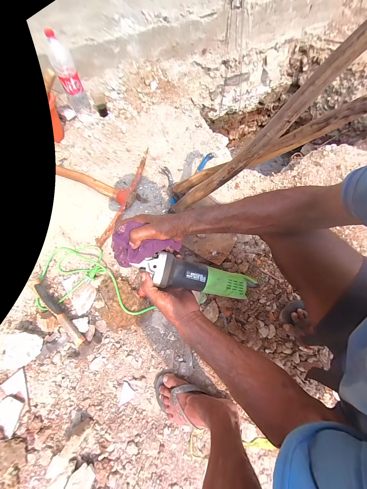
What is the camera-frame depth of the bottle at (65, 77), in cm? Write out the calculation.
Edge pixels: (47, 28), (84, 113)
Physical size across the line of sight ≈ 38.6 cm
Size in pixels = √((84 - 47)² + (113 - 28)²) = 93 px
Focal length ≈ 180 px
Distance from the camera = focal length × physical size / size in pixels = 180 × 38.6 / 93 = 74.7 cm
